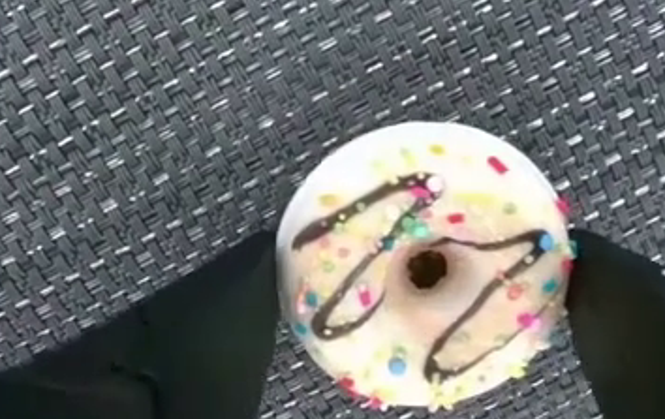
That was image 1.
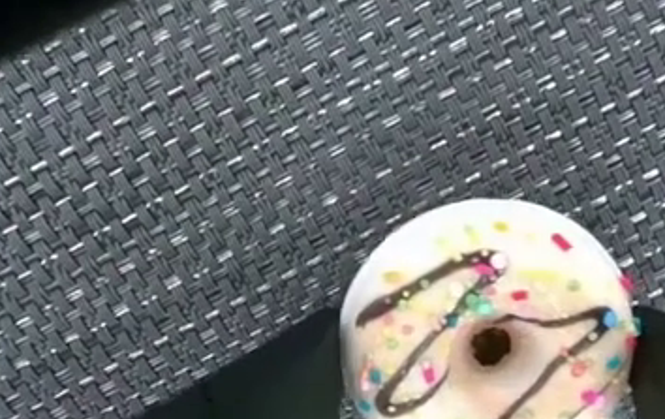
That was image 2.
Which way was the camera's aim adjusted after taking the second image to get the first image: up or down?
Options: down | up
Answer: down
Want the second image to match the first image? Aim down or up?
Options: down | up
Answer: down
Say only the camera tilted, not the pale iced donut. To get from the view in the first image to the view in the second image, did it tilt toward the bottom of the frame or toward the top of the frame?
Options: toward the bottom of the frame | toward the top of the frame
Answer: toward the top of the frame
